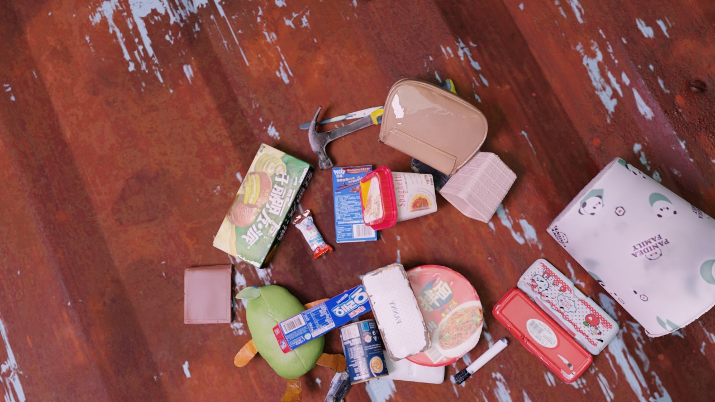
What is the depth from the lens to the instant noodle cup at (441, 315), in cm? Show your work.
Opposite edges: (444, 266), (444, 366)
True size across the line of sight: about 19.5 cm
Size in pixels = 366 - 266 = 100 px
Focal length: about 510 px
Depth = focal length * true size / size in pixels = 510 * 19.5 / 100 = 99.5 cm
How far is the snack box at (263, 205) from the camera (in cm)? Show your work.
Opposite edges: (288, 153), (236, 257)
True size across the line of sight: about 24.1 cm
Size in pixels = sqrt((288 - 236)^2 + (257 - 153)^2) = 116 px
Depth = focal length * true size / size in pixels = 510 * 24.1 / 116 = 106.0 cm
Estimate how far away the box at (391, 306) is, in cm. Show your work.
Opposite edges: (380, 267), (412, 355)
True size across the line of sight: about 17.5 cm
Size in pixels = sqrt((412 - 380)^2 + (355 - 267)^2) = 94 px
Depth = focal length * true size / size in pixels = 510 * 17.5 / 94 = 94.9 cm
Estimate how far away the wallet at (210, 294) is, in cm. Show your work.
Opposite edges: (207, 265), (207, 323)
True size across the line of sight: about 12.2 cm
Size in pixels = 323 - 265 = 58 px
Depth = focal length * true size / size in pixels = 510 * 12.2 / 58 = 107.3 cm
